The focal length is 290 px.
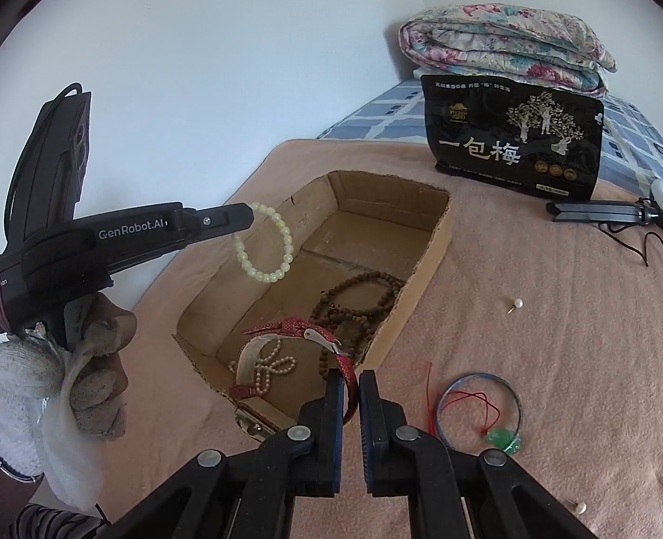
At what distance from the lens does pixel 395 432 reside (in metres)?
0.074

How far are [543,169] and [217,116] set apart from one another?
21.00 inches

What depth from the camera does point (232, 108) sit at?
478 millimetres

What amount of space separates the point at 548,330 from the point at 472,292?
83mm

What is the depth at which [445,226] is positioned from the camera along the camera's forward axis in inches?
9.87

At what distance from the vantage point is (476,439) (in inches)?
6.43

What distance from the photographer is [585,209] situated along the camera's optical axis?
0.244 metres

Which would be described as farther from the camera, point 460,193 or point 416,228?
point 460,193

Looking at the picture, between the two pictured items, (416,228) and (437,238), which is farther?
(416,228)

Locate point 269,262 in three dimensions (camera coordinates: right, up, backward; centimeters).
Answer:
(-6.9, 0.8, -32.1)

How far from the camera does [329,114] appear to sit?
27.13 inches

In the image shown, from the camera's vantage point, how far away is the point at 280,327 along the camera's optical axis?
128 mm

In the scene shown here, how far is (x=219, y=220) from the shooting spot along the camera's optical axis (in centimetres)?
16.9

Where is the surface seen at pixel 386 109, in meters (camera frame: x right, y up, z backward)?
(0.144, 0.441, -0.693)

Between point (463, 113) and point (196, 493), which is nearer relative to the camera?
point (196, 493)

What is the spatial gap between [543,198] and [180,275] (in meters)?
0.540

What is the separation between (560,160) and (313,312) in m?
0.340
